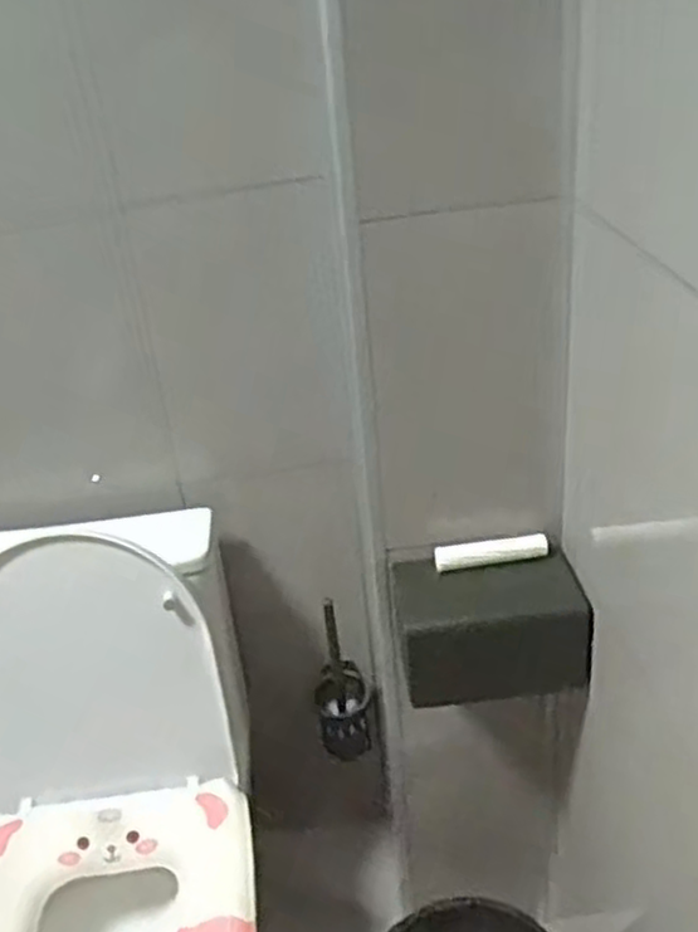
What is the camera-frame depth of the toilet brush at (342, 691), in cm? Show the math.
Opposite edges: (331, 601), (331, 757)
True size across the view ≈ 25.1 cm
Size in pixels = 757 - 601 = 156 px
Focal length ≈ 880 px
Distance = focal length × true size / size in pixels = 880 × 25.1 / 156 = 141.6 cm
